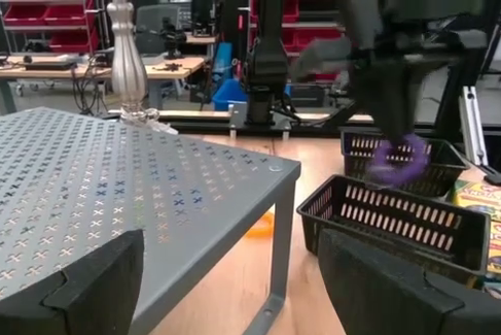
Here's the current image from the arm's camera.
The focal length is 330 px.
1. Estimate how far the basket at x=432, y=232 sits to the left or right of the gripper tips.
Right by 234 millimeters.
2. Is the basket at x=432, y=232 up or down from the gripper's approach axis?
Down.
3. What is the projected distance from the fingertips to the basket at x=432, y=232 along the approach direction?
About 220 millimeters.
